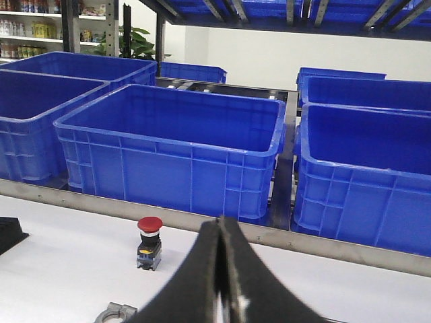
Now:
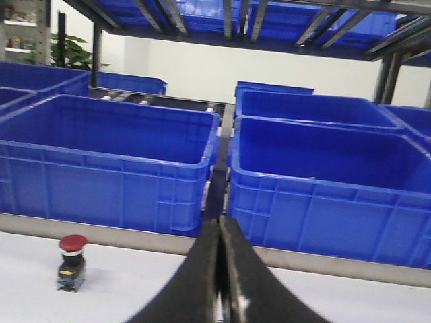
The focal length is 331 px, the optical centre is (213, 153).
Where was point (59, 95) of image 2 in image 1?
[130, 85]
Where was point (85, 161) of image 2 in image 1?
[158, 148]
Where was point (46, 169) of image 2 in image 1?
[123, 154]
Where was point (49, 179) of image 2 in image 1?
[126, 164]
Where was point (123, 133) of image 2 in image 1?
[189, 121]
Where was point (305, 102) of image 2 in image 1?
[377, 88]
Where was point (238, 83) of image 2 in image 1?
[301, 69]
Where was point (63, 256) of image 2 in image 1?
[142, 237]
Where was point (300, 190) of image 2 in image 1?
[378, 182]
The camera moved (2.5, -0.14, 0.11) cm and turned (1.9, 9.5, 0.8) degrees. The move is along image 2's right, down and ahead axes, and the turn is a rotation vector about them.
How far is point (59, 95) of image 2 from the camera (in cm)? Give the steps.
Match in image 1: (130, 85)
Lens distortion: small
Without the rotation = (130, 85) rotated by (-1.9, -9.5, -0.8) degrees = (68, 94)
Shift in x = 68 − 59 = 9 px, too small to triangulate
Depth ≈ 83.9 cm
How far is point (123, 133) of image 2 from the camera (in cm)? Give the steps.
Match in image 1: (189, 121)
Lens distortion: small
Without the rotation = (189, 121) rotated by (-1.9, -9.5, -0.8) degrees = (132, 132)
Shift in x = 132 − 123 = 9 px, too small to triangulate
Depth ≈ 87.0 cm
